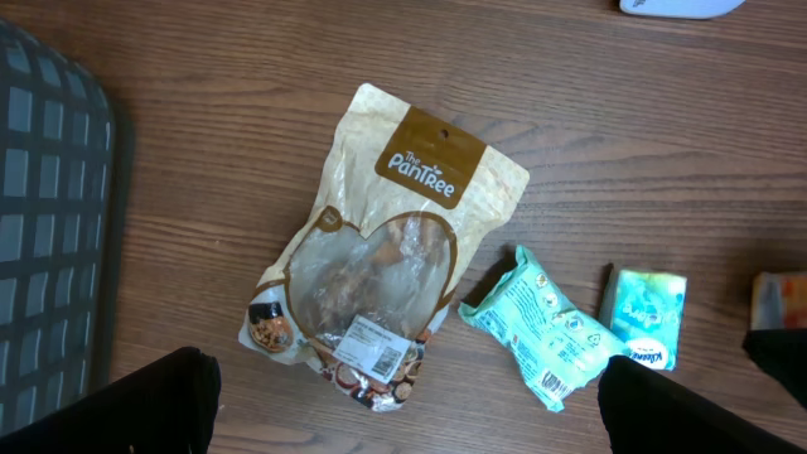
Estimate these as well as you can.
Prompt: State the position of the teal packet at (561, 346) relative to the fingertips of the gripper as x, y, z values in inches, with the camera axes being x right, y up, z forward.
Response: [4.7, -2.2, 8.5]

